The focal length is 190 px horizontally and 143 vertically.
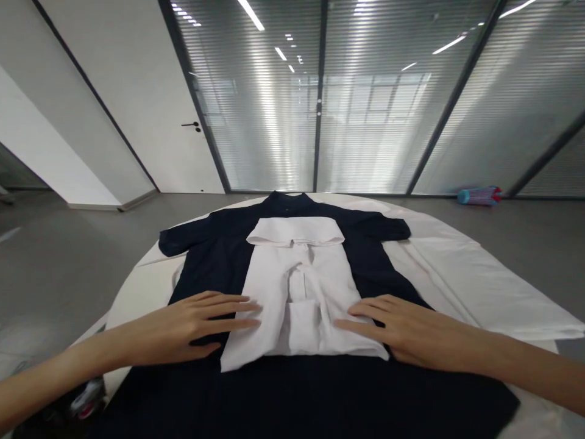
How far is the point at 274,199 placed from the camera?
676 mm

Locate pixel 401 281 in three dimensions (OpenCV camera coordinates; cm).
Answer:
(19.8, 14.7, 34.6)

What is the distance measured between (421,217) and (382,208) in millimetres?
113

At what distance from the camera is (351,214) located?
58.5 cm

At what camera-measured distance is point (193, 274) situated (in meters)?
0.413

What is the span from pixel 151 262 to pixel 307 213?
1.428 ft

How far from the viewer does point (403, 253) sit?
41.8 centimetres

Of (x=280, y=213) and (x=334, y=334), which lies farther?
(x=280, y=213)

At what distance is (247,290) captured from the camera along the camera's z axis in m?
0.354

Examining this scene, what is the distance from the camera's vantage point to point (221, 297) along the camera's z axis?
0.288m

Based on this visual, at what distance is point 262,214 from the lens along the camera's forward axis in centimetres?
60.6

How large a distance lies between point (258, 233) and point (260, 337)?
28.1 centimetres

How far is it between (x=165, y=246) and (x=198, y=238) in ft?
0.260

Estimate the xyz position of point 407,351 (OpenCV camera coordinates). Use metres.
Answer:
(0.133, 0.202, 0.220)

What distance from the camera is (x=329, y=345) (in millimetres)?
255

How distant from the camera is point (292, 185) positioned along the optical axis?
18.754ft

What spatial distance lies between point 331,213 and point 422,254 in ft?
0.910

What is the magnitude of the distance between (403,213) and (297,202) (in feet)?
1.106

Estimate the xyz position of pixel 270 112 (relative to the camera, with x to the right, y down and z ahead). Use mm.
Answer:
(-388, -2572, 3487)
